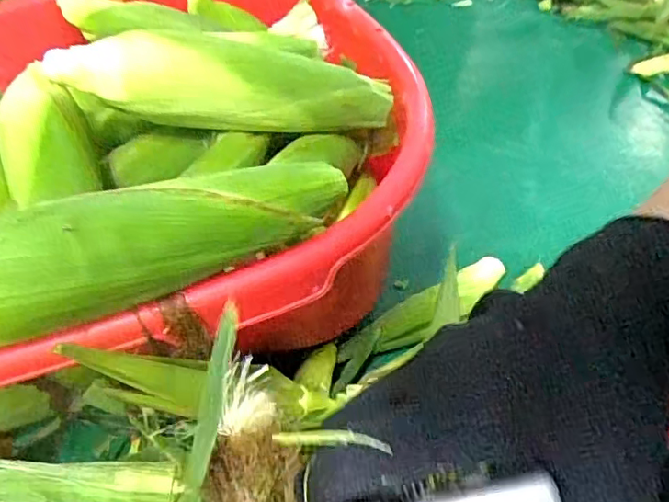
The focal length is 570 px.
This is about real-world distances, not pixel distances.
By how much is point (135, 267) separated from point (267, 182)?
0.085m

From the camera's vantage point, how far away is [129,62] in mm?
406

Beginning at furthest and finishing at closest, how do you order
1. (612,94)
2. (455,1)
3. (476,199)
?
(455,1), (612,94), (476,199)

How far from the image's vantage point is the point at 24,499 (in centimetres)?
33.7

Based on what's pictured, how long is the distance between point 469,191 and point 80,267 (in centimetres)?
57.0

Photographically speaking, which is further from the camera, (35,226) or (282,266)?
(282,266)

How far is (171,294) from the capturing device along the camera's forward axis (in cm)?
32.3

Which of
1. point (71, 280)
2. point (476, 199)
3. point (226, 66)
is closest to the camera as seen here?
point (71, 280)

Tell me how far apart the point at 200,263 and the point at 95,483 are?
15.1 centimetres

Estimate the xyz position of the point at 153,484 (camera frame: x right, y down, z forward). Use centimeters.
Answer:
(-11.0, 14.1, 34.5)

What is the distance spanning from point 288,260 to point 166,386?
103 millimetres

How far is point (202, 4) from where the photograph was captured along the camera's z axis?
0.607 meters

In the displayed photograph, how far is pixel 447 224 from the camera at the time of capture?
74.0 cm

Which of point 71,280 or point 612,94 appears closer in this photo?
point 71,280

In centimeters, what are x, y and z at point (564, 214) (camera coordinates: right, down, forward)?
(31.0, -4.9, 76.6)

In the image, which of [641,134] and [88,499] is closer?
[88,499]

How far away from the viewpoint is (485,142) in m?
0.783

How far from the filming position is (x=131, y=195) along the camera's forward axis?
1.000 ft

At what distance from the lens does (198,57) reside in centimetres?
41.0

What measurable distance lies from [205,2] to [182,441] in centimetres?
45.9

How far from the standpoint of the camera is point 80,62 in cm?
42.5

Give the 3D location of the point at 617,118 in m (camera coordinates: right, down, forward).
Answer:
(0.415, -0.195, 0.835)

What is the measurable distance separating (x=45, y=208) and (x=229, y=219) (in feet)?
0.308
